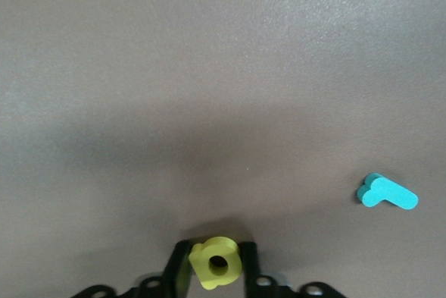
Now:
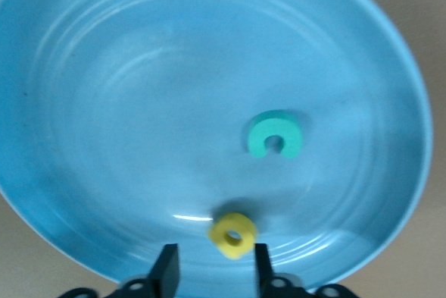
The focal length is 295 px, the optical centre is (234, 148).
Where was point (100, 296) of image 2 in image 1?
on the gripper
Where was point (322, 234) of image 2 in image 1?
out of view
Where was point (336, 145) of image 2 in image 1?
out of view
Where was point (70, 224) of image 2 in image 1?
out of view
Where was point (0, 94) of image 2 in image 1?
out of view
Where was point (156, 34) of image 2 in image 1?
out of view
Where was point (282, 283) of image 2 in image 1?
on the gripper
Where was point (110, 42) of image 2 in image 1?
out of view
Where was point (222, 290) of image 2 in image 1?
out of view
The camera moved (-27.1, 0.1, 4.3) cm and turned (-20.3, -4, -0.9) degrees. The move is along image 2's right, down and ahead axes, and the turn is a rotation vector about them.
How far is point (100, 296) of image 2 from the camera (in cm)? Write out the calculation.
Same point in image 1: it moves with the camera, so can't triangulate
Depth by eye ≈ 23.6 cm
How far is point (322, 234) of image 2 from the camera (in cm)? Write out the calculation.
Same point in image 1: out of view, so can't triangulate
Depth by eye ≈ 16.5 cm
